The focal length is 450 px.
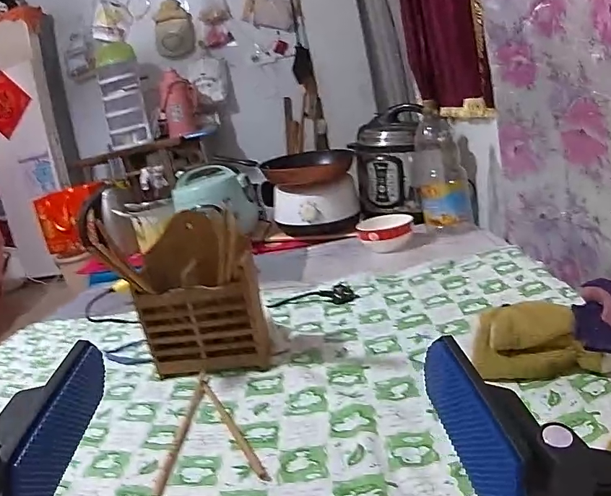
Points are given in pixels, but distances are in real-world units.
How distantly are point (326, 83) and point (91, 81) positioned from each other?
4.919ft

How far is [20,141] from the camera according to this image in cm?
228.6

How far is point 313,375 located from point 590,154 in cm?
49.0

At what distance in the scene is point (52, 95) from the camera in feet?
7.752

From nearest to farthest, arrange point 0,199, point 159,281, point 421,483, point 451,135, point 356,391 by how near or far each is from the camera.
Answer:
point 421,483, point 356,391, point 159,281, point 451,135, point 0,199

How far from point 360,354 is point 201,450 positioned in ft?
0.716

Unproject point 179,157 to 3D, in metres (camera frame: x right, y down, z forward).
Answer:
(-0.696, -0.504, 2.361)

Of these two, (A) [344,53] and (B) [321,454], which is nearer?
(B) [321,454]

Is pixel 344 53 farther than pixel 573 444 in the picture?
Yes

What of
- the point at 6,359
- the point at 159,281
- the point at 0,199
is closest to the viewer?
the point at 159,281

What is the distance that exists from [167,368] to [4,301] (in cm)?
253.8

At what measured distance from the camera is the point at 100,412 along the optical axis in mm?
458

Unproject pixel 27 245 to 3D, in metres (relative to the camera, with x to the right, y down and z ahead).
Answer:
(-1.849, 0.002, 2.560)

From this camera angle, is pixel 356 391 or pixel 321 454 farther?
pixel 356 391

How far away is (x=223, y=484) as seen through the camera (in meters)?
0.332

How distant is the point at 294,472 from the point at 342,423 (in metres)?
0.071

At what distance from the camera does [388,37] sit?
2338 millimetres

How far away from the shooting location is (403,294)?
66.6 cm

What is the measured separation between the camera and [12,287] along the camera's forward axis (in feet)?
8.344

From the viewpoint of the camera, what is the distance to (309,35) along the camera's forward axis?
90.01 inches

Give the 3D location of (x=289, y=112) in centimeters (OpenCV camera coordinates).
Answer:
(-9.1, -81.2, 259.5)

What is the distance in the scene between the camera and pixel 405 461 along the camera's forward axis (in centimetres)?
32.4

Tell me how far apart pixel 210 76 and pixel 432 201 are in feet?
6.354
